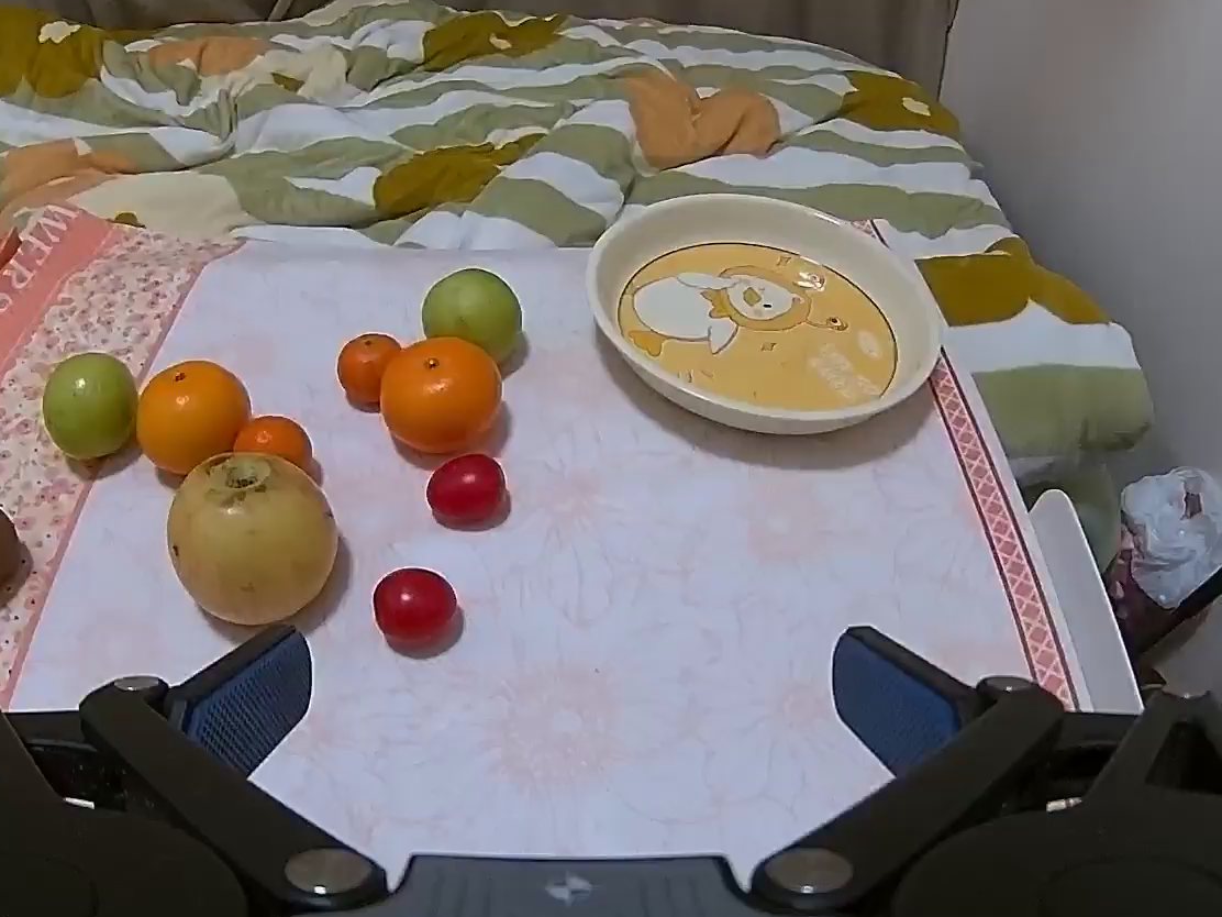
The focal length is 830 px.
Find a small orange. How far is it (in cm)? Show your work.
Location: (441, 390)
Edges: (380, 395), (500, 395)
Apparent size = 500 - 380 = 120 px
Real size ≈ 5.7 cm
Distance from the camera = focal length × real size / apparent size = 830 × 5.7 / 120 = 39.4 cm
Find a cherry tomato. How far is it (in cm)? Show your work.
Location: (465, 489)
Edges: (426, 489), (504, 489)
Apparent size = 504 - 426 = 78 px
Real size ≈ 3.5 cm
Distance from the camera = focal length × real size / apparent size = 830 × 3.5 / 78 = 37.2 cm
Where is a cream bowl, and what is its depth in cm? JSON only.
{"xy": [691, 221], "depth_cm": 50.3}
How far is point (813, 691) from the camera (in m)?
0.317
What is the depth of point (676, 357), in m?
0.441
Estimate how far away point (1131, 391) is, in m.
0.592
